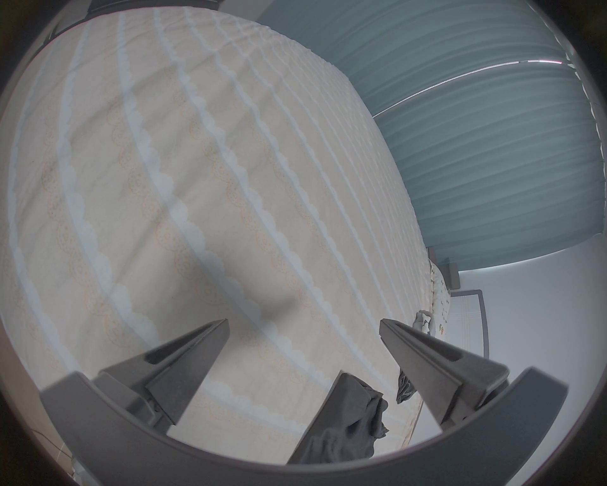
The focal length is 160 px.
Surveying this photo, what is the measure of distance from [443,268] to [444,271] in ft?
0.14

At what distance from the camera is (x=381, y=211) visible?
452 millimetres

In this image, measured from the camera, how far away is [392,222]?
0.52 m

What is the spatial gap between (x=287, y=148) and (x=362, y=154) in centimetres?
33.5

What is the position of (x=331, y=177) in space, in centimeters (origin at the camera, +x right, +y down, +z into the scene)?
(5.4, -12.3, 29.2)

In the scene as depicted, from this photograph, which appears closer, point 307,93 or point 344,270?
point 344,270

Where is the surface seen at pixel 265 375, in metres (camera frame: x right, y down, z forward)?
(-0.039, 0.138, 0.141)

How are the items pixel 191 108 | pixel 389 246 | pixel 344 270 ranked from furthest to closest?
pixel 389 246
pixel 344 270
pixel 191 108

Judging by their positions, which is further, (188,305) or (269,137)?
(269,137)

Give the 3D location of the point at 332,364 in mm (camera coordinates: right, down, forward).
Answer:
(44, 181, 208)

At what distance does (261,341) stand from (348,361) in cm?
17.8

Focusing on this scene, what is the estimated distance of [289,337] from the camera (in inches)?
6.73

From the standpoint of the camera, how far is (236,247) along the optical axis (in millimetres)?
151

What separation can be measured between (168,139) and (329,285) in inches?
10.34

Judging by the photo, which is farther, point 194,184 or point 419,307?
point 419,307

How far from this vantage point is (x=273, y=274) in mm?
174

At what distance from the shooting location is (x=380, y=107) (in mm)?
968

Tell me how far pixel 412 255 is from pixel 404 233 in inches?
5.05

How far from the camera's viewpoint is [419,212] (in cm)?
129.5

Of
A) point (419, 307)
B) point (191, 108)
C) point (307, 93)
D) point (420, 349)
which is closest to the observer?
point (420, 349)

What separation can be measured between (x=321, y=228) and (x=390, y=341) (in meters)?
0.19

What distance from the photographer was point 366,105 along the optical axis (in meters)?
1.01

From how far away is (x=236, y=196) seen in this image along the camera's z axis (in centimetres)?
15.9
